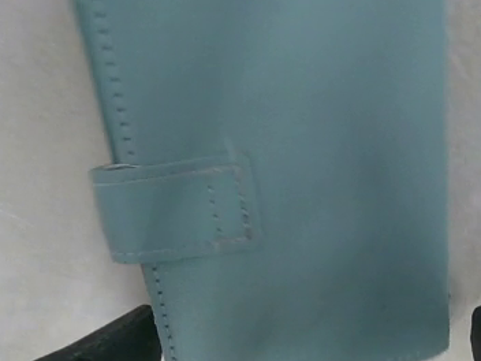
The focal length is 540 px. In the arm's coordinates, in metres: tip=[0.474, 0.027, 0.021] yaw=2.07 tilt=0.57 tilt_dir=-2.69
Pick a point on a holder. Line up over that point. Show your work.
Holder: pixel (278, 157)
Going straight down, the gripper lands at: (316, 317)
Offset right in the picture ~ -0.009 m
Offset up in the picture ~ 0.046 m
Picture right, in the arm's axes = (cos(yaw), sin(yaw)) = (cos(2.07), sin(2.07)) = (-0.479, 0.878)
Picture up, in the arm's axes = (-sin(yaw), cos(yaw)) = (-0.878, -0.479)
Move = offset right * picture right + offset up * picture up = -0.009 * (-0.479, 0.878) + 0.046 * (-0.878, -0.479) = (-0.036, -0.030) m
Goal = tip + move = (0.474, 0.027) + (-0.036, -0.030) = (0.438, -0.003) m
Distance to move = sqrt((-0.036)**2 + (-0.030)**2) = 0.047 m
Lined up already (within 0.02 m)? 0.047 >= 0.02, so no
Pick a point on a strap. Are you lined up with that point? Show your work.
Strap: pixel (178, 205)
Going straight down, the gripper lands at: (316, 317)
Offset right in the picture ~ -0.031 m
Offset up in the picture ~ 0.036 m
Picture right, in the arm's axes = (cos(yaw), sin(yaw)) = (cos(2.07), sin(2.07)) = (-0.479, 0.878)
Picture up, in the arm's axes = (-sin(yaw), cos(yaw)) = (-0.878, -0.479)
Move = offset right * picture right + offset up * picture up = -0.031 * (-0.479, 0.878) + 0.036 * (-0.878, -0.479) = (-0.017, -0.044) m
Goal = tip + move = (0.474, 0.027) + (-0.017, -0.044) = (0.457, -0.017) m
Distance to move = sqrt((-0.017)**2 + (-0.044)**2) = 0.047 m
Lined up (within 0.02 m)? 0.047 >= 0.02, so no
